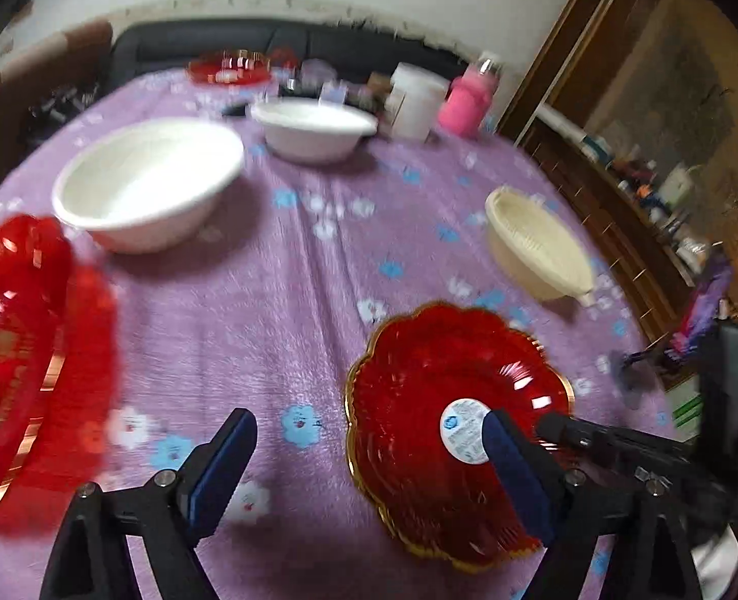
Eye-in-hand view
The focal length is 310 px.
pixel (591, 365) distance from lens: 10.5 inches.
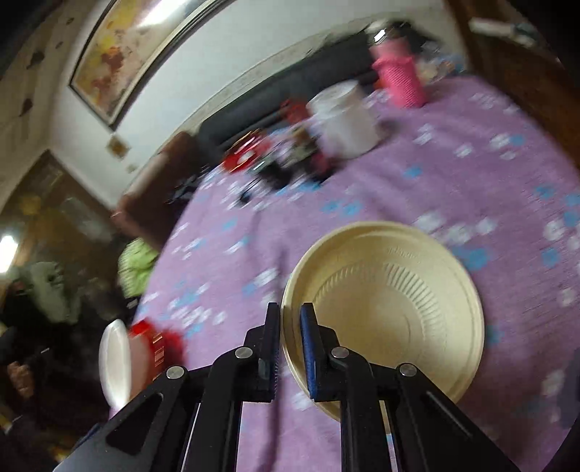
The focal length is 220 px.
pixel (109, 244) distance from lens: 100.1 inches.
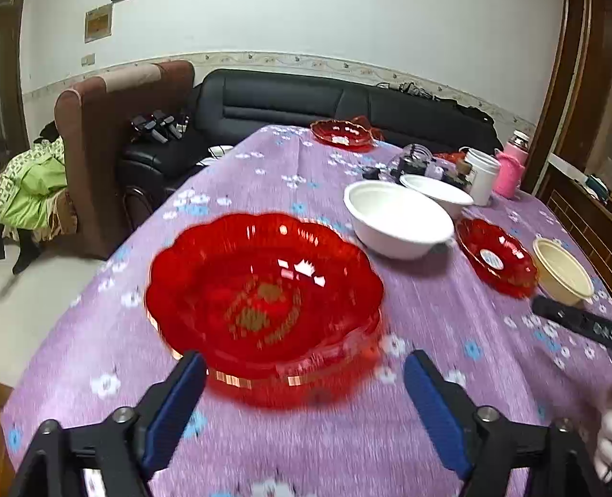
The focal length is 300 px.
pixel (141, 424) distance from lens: 2.4 inches.
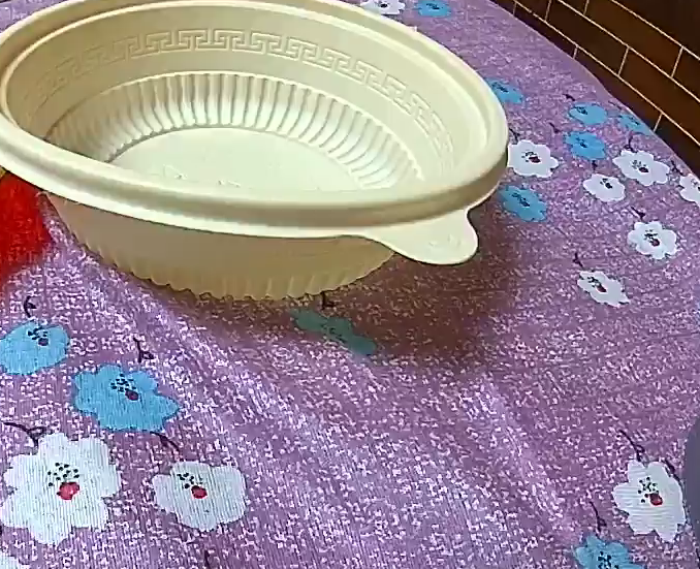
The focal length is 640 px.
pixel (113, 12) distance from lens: 7.7 inches.
